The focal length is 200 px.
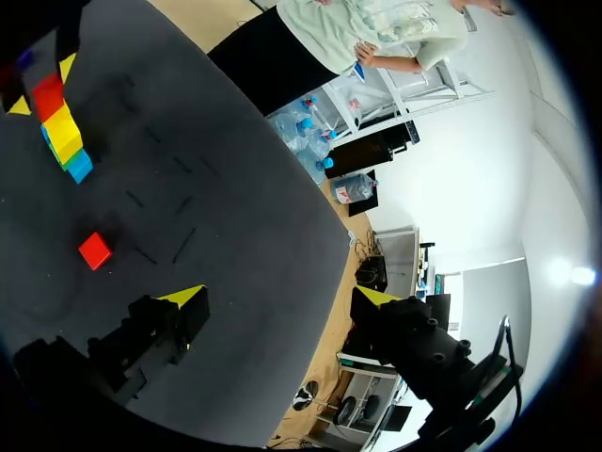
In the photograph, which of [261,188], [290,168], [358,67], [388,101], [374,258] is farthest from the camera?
[374,258]

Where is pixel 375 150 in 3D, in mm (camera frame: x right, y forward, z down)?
(733, 1469, -574)

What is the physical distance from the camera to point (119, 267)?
0.559 ft

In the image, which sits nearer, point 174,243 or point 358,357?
point 174,243

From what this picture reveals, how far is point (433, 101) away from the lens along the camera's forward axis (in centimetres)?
102.2

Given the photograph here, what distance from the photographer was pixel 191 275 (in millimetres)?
240

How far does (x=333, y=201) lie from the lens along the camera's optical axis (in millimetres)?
1891

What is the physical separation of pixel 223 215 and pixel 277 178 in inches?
5.61

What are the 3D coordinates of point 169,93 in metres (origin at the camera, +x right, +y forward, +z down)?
(-0.193, 0.236, -0.206)

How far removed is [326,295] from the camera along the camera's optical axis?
17.56 inches

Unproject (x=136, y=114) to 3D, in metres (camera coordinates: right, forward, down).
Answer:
(-0.220, 0.197, -0.153)

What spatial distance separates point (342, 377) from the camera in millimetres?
1549

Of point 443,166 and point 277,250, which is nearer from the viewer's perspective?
point 277,250

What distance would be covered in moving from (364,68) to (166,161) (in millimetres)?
1700

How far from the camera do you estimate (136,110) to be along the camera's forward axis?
0.643 feet

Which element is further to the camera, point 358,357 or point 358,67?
point 358,357

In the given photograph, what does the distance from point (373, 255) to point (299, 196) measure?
2.33 m

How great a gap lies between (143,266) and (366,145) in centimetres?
166.6

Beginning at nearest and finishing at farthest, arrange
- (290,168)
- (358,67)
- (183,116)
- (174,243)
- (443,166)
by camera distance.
1. (174,243)
2. (183,116)
3. (290,168)
4. (358,67)
5. (443,166)

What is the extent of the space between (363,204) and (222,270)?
1813mm

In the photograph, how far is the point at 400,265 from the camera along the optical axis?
2505mm

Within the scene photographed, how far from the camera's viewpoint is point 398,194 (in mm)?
1957

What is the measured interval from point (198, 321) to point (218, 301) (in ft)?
0.65
